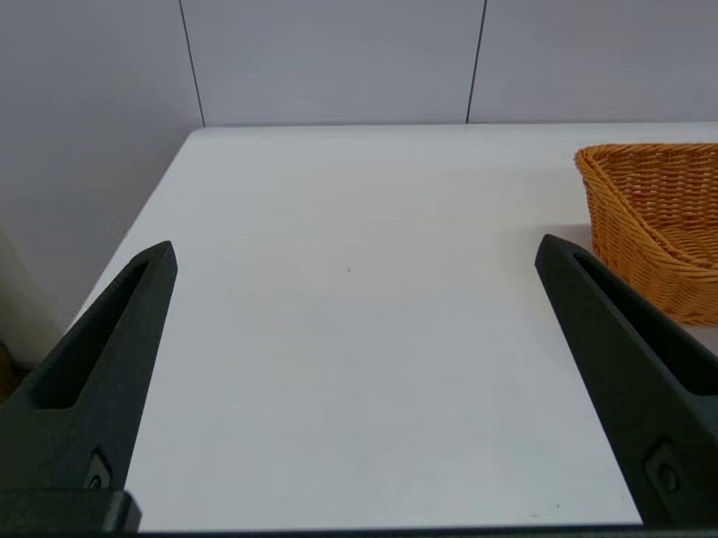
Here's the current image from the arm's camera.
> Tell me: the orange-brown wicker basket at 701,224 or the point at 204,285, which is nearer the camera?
point at 204,285
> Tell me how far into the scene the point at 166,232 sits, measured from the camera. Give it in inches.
18.8
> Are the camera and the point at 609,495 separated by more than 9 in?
yes
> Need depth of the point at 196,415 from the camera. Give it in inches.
12.6
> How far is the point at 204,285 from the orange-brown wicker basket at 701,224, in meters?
0.485
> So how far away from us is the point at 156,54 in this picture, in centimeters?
61.3
